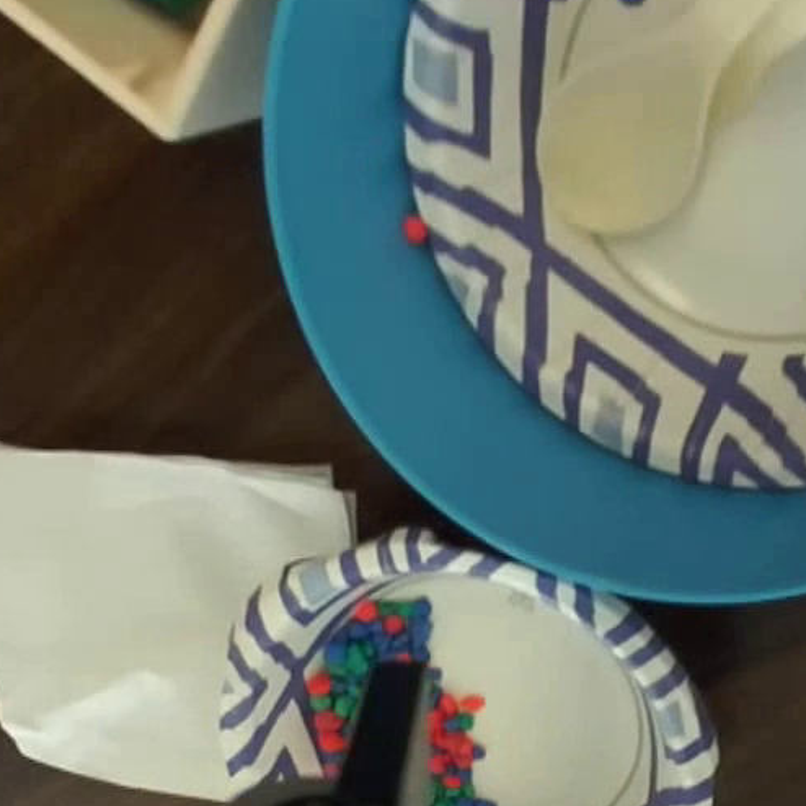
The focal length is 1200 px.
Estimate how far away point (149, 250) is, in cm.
33.3
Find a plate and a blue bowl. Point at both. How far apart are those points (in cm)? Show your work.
Plate: at (777, 341), depth ≈ 26.1 cm
Blue bowl: at (653, 537), depth ≈ 27.1 cm
Difference across the image ≈ 5.0 cm
Depth difference = 27.1 - 26.1 = 1.0 cm
Distance = sqrt(difference across the image^2 + depth difference^2) = sqrt(5.0^2 + 1.0^2) = 5.1 cm
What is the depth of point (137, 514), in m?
0.370
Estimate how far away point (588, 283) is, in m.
0.275
